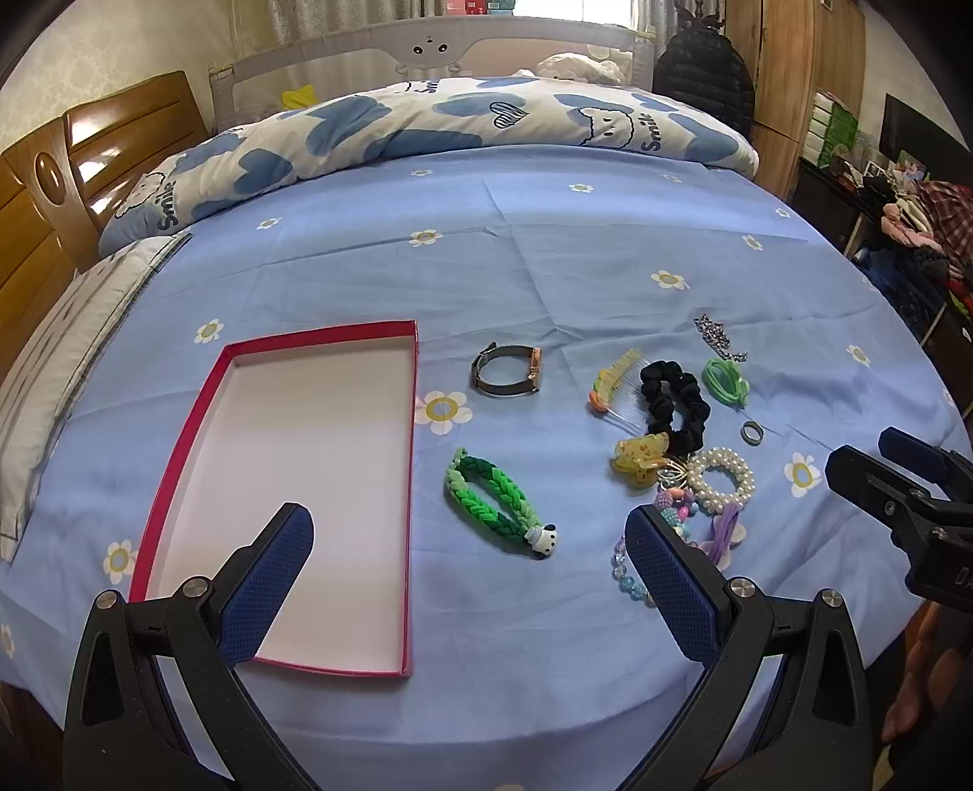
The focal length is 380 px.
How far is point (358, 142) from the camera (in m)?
0.694
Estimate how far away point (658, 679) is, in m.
0.151
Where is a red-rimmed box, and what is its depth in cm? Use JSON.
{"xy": [305, 418], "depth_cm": 30.1}
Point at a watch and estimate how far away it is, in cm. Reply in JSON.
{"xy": [522, 388], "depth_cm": 30.7}
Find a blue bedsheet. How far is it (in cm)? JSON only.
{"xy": [545, 682], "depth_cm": 16.3}
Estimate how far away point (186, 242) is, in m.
0.607
